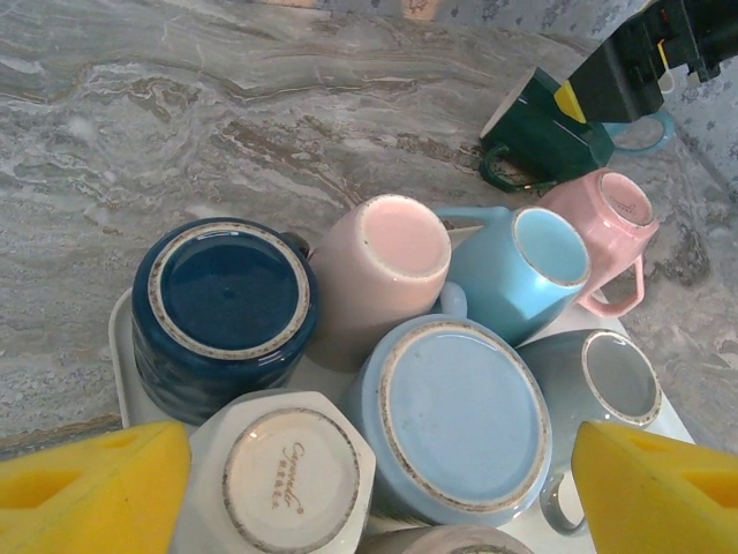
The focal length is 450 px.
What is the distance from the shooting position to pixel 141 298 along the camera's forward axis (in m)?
0.188

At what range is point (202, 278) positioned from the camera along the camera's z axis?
20.2 centimetres

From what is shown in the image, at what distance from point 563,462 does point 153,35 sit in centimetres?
45.2

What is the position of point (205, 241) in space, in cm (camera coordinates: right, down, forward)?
(-7.8, -1.7, 21.0)

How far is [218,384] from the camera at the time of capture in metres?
0.193

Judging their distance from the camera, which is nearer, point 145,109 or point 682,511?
point 682,511

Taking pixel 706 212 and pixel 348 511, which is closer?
pixel 348 511

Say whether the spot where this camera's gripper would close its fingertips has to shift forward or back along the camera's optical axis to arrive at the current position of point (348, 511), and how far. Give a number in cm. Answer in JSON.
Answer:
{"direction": "forward", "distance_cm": 5.8}

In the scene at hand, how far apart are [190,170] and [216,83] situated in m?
0.101

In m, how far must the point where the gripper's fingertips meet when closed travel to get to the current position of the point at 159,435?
0.043

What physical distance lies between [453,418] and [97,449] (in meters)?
0.164

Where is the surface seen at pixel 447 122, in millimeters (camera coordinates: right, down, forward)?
(77, -162, 472)

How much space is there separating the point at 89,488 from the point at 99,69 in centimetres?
38.5

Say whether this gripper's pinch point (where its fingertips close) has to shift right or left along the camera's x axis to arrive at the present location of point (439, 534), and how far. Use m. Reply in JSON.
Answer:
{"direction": "right", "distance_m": 0.022}

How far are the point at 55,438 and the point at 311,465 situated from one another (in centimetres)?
15.7

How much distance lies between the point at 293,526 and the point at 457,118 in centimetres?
43.6

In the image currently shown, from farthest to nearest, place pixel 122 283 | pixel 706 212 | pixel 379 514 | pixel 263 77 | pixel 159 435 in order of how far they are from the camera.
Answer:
pixel 706 212 > pixel 263 77 > pixel 122 283 > pixel 379 514 > pixel 159 435

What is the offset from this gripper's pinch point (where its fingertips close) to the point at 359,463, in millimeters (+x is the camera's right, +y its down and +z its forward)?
(-7, 31, 68)

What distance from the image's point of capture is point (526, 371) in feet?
0.782

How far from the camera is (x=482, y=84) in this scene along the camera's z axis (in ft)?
1.753

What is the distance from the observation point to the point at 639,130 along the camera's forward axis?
61.8cm

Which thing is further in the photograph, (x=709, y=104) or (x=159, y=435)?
(x=709, y=104)

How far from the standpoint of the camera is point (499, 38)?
0.609 meters

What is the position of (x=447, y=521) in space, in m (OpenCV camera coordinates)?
(0.031, 0.101, 0.187)

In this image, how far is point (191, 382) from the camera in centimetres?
19.2

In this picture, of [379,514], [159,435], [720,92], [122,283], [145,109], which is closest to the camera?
[159,435]

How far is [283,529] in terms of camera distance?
14.2cm
